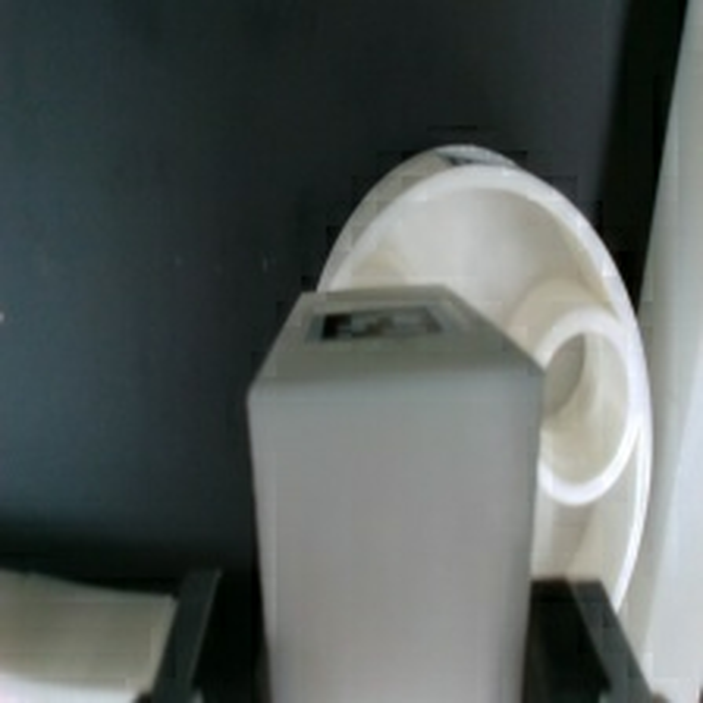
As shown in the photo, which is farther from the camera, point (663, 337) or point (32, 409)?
point (32, 409)

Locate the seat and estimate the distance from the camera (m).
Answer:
(519, 268), 0.152 m

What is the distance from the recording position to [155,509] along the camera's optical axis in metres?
0.174

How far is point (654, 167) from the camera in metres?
0.154

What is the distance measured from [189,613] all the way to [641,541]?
0.134m

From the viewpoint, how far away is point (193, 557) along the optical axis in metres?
0.177

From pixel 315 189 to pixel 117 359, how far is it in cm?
7.3

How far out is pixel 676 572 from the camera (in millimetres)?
144

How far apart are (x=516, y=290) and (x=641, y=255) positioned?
4.3cm

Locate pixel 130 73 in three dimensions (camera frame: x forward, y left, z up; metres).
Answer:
(0.150, 0.068, 0.046)

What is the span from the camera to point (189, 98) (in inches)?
5.94

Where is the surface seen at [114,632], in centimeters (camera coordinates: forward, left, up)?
(17.1, 8.3, -5.5)

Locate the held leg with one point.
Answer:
(393, 472)

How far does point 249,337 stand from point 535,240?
0.092 meters

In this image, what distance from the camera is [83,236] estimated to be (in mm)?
158

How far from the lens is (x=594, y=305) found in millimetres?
147

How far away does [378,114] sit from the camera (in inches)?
5.98

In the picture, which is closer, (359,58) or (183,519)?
(359,58)
